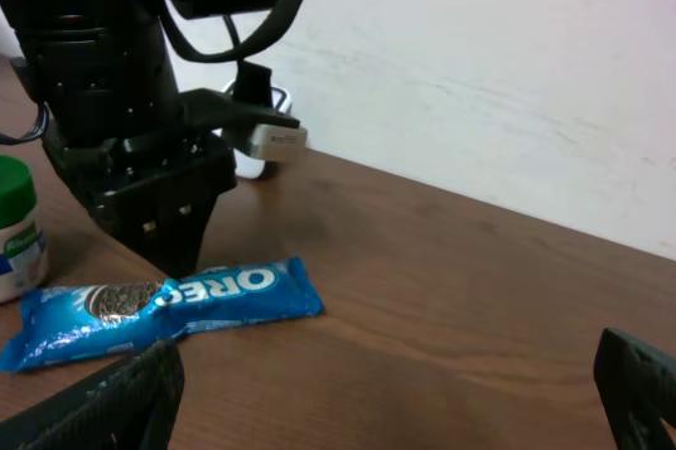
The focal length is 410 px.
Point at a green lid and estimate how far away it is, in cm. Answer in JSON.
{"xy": [9, 192], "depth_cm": 24.5}
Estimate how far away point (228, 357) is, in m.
0.282
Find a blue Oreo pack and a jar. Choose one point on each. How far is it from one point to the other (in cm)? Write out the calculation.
Blue Oreo pack: at (85, 323), depth ≈ 25.2 cm
Jar: at (14, 243), depth ≈ 25.6 cm
Difference in the image plane ≈ 6.9 cm
Depth difference = 25.6 − 25.2 = 0.4 cm
Total distance = √(difference in the image plane² + depth difference²) = √(6.9² + 0.4²) = 6.9 cm
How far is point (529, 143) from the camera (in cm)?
56.7
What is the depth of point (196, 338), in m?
0.289
